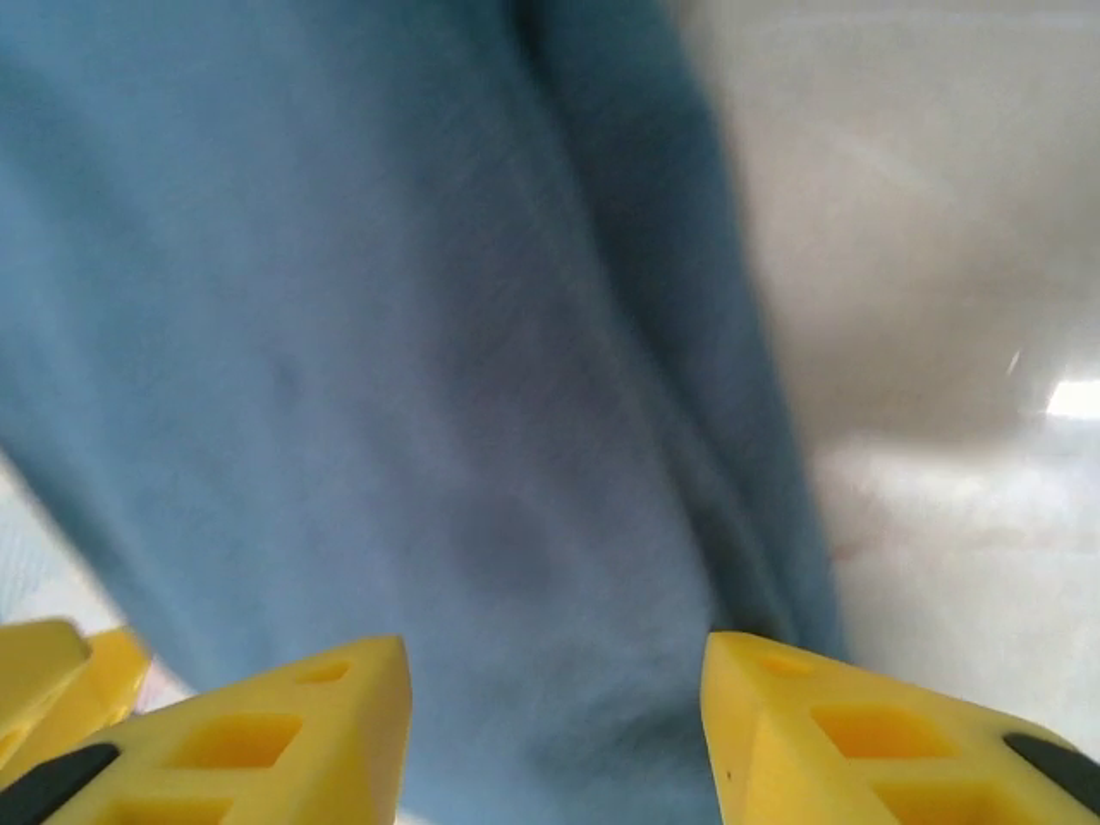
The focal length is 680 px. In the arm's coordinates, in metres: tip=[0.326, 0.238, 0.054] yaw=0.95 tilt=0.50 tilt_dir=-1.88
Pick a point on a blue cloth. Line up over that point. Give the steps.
Blue cloth: at (384, 342)
Going straight down, the gripper lands at: (617, 559)
Offset right in the image ≈ -0.045 m
Offset up in the image ≈ 0.027 m
Image right, in the arm's axes = (cos(yaw), sin(yaw)) = (cos(0.95), sin(0.95)) = (0.582, 0.813)
Image up, in the arm's axes = (-sin(yaw), cos(yaw)) = (-0.813, 0.582)
Move = offset right * image right + offset up * image up = -0.045 * (0.582, 0.813) + 0.027 * (-0.813, 0.582) = (-0.048, -0.021) m
New position = tip + move = (0.326, 0.238) + (-0.048, -0.021) = (0.278, 0.217) m
Distance to move = sqrt((-0.048)^2 + (-0.021)^2) = 0.052 m
Lined up already (within 0.02 m)? 0.052 >= 0.02, so no
